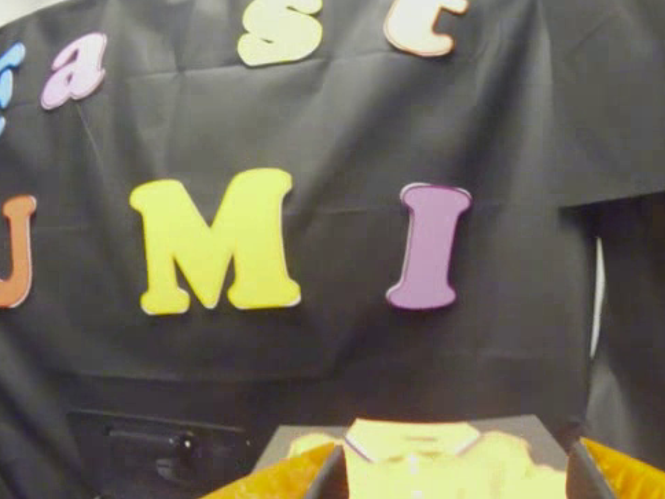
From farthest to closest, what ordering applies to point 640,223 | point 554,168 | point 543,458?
point 554,168 → point 640,223 → point 543,458

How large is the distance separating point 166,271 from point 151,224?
0.377 feet

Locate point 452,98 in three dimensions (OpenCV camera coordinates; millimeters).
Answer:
(231, -367, 854)

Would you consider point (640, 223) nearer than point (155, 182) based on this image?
Yes

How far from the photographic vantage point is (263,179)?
2.845 ft

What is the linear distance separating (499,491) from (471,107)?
805 millimetres

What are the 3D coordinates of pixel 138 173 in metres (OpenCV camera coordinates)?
(-0.432, -0.185, 0.876)

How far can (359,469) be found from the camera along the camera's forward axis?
0.401 m

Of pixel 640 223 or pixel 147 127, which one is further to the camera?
pixel 147 127

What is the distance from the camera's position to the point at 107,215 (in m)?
0.887

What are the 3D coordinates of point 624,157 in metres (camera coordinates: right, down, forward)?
(0.433, -0.174, 0.557)

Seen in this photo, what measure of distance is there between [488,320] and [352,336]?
0.285 meters

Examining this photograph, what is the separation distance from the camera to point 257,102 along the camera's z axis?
86.0cm

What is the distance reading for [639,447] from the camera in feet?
2.006

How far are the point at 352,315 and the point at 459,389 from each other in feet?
0.967

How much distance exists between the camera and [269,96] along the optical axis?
2.818 feet

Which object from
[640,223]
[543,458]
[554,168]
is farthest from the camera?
[554,168]

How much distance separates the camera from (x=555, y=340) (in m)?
0.816

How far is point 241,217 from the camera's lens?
87.3 centimetres

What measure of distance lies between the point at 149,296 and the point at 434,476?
28.87 inches

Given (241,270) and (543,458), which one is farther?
(241,270)

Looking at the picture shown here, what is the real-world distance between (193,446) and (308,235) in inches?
19.42

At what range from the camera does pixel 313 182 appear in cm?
86.0
